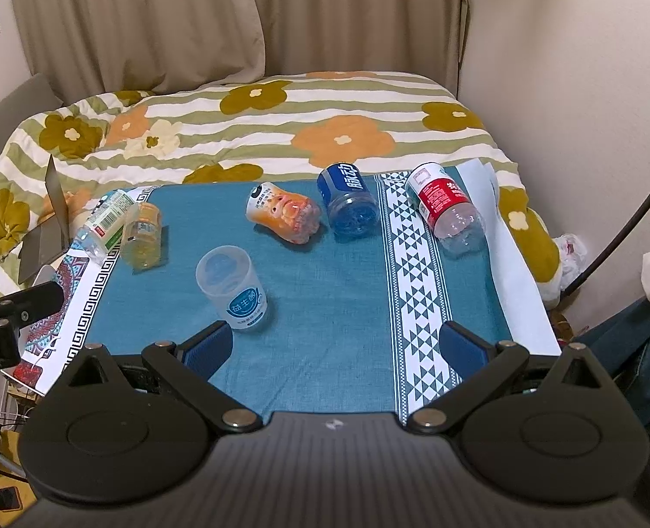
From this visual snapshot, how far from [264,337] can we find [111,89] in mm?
1691

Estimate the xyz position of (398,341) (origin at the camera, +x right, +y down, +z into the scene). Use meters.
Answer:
(0.076, 0.082, 0.326)

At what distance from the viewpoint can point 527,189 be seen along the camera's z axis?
892mm

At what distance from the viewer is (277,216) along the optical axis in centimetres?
38.0

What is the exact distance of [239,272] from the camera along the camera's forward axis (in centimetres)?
32.2

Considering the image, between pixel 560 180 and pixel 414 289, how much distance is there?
0.716 metres

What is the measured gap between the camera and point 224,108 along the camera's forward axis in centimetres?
104.5

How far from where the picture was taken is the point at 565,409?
4.9 cm

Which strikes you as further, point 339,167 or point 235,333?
point 339,167

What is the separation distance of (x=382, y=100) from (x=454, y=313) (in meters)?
0.927

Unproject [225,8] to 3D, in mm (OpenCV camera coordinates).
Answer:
(-426, -1053, 983)

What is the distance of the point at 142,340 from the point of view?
338 mm

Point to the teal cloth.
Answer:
(328, 293)

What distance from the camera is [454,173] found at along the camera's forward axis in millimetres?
492

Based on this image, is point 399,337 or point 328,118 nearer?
point 399,337

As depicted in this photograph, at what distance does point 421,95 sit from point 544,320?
1.059 m

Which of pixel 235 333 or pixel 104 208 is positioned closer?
pixel 235 333

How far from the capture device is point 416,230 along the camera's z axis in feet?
1.368
